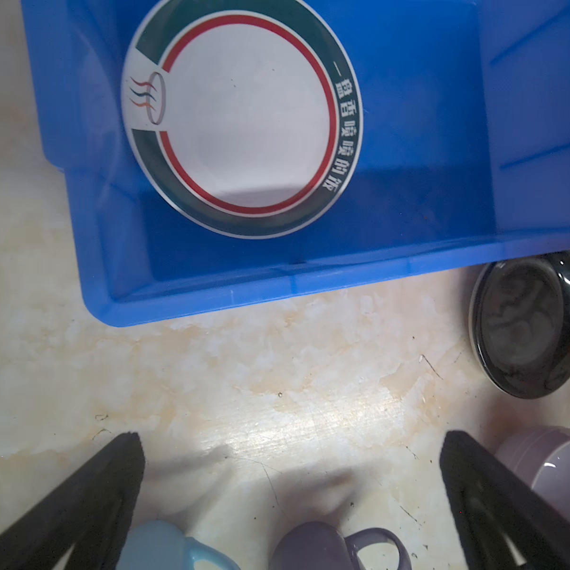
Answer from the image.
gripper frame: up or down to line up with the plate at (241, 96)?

Move the gripper up.

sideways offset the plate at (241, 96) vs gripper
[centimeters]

Just about 3.4 cm left.

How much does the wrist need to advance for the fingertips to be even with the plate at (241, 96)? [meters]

0.233 m.

